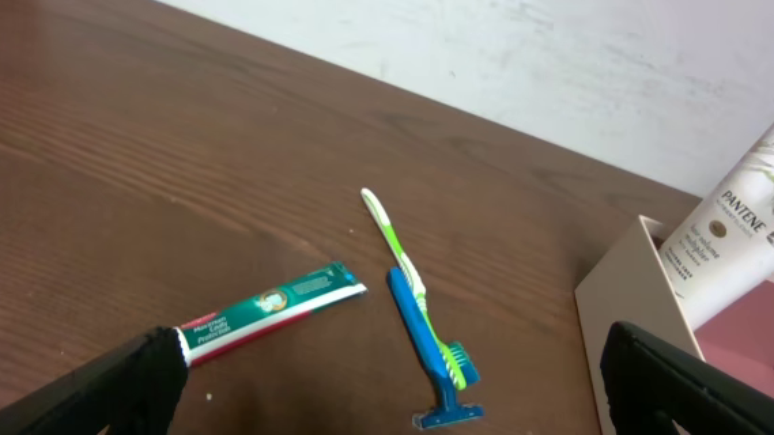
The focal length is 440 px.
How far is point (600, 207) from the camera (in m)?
0.516
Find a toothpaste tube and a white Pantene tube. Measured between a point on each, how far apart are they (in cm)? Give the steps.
Toothpaste tube: at (226, 328), depth: about 23.6 cm
White Pantene tube: at (747, 231), depth: about 24.9 cm
Gap in the image plane: about 29.6 cm
Depth gap = 24.9 - 23.6 = 1.3 cm
Total distance = sqrt(gap in the image plane^2 + depth gap^2) = sqrt(29.6^2 + 1.3^2) = 29.6 cm
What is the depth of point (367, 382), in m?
0.259
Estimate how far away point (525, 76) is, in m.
0.570
